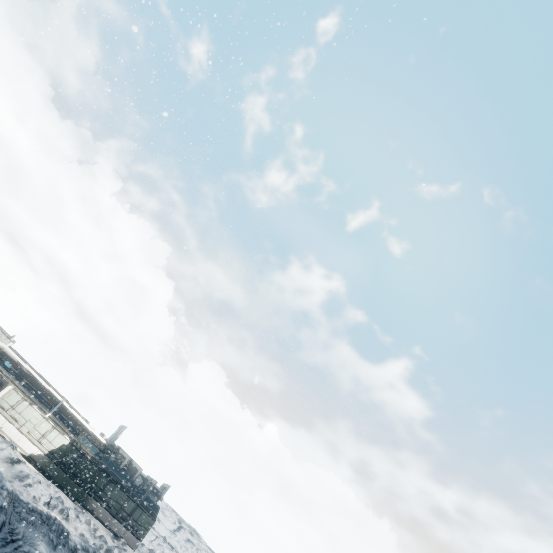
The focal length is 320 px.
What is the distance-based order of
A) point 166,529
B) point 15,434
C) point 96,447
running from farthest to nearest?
point 166,529 > point 96,447 > point 15,434

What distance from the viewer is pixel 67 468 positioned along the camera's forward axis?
2834cm

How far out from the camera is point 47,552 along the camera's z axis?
1460 centimetres

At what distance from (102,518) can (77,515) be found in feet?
15.9

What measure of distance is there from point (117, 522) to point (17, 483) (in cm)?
1118

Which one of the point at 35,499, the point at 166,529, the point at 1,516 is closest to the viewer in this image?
the point at 1,516

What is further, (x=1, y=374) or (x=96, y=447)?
(x=96, y=447)

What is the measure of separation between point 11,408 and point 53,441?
178 inches

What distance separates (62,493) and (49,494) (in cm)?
445

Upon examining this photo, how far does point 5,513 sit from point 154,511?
21548 millimetres

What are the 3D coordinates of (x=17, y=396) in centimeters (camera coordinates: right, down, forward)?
(-2257, 1038, 2776)

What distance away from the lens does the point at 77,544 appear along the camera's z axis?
17.2 meters

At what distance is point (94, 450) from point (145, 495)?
661cm

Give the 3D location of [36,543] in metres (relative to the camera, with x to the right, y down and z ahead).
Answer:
(-10.65, 11.81, 14.38)

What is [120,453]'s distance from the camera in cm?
3251

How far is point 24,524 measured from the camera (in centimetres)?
1468

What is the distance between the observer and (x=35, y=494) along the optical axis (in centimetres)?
2268

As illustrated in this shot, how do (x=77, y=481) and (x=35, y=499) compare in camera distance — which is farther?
(x=77, y=481)

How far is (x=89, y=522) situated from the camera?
2562cm

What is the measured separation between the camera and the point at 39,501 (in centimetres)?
2256

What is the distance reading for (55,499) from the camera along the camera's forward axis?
24.8 metres

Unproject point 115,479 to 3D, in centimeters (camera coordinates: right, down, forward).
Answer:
(-1476, 1851, 2968)

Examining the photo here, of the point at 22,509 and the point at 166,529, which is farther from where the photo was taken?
the point at 166,529
